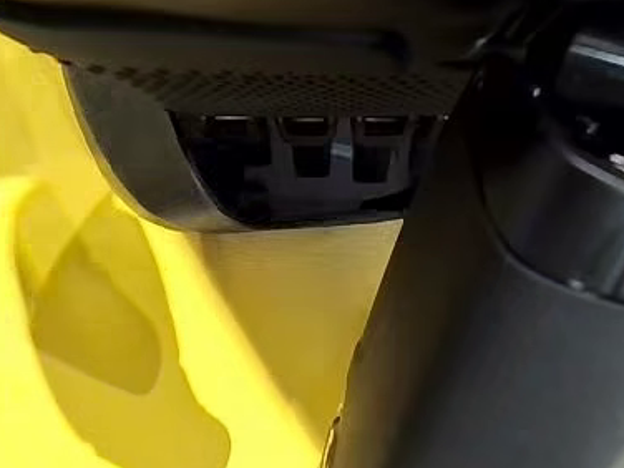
Between the surface at x=249, y=75 and the surface at x=417, y=251, what's the distance? Use a full sentence. -> The surface at x=249, y=75 and the surface at x=417, y=251 sit about 3.5 cm from each other.
Tell me the distance from the camera to the surface at x=453, y=273. Use a full sentence. -> From the viewpoint of this photo, the surface at x=453, y=273 is 5.3 cm away.
Need depth of the surface at x=360, y=405 from the camera. Use a full sentence. -> The photo places the surface at x=360, y=405 at a depth of 6.5 cm.
Estimate the distance between the camera and the surface at x=417, y=251. Use a full sentence. -> In this image, the depth of the surface at x=417, y=251 is roughly 5.8 cm.
More than 10 cm between the camera and the surface at x=365, y=362? (Y/N) -> N
